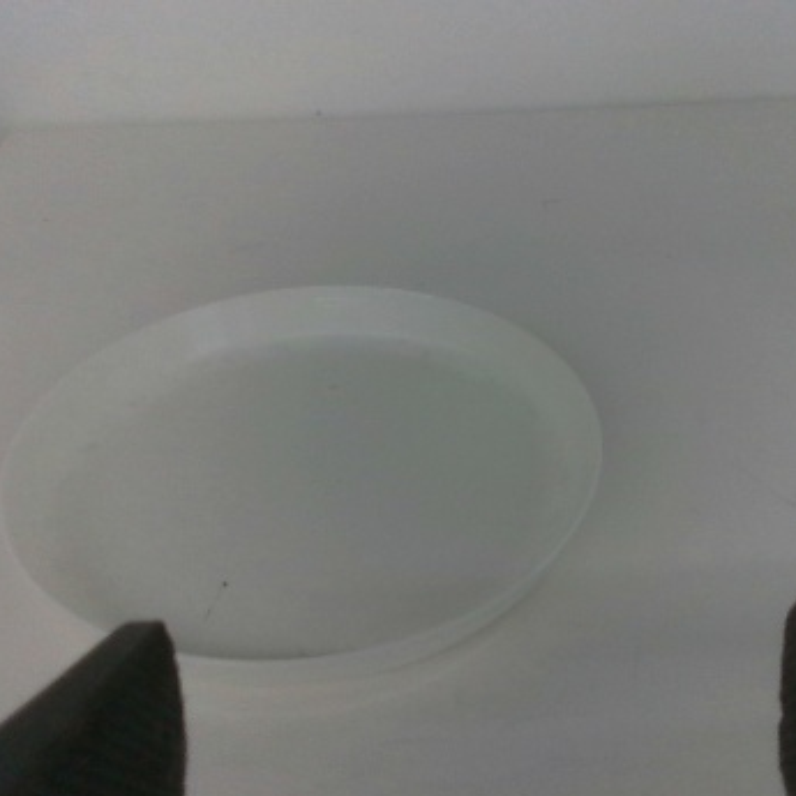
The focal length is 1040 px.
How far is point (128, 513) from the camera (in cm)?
33.2
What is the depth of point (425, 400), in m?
0.377
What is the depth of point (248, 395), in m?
0.381
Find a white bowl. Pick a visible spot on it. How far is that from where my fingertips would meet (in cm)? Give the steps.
Where the fingertips would meet: pixel (490, 688), depth ≈ 11.9 cm
White bowl: pixel (305, 469), depth ≈ 34.8 cm
Ahead = object depth - fingertip depth = 34.8 - 11.9 = 22.9 cm
Right of the fingertips ≈ -5.4 cm
Down from the fingertips ≈ -1.3 cm
Straight-line distance = √(ahead² + right² + down²) = √(22.9² + (-5.4)² + (-1.3)²) = 23.6 cm
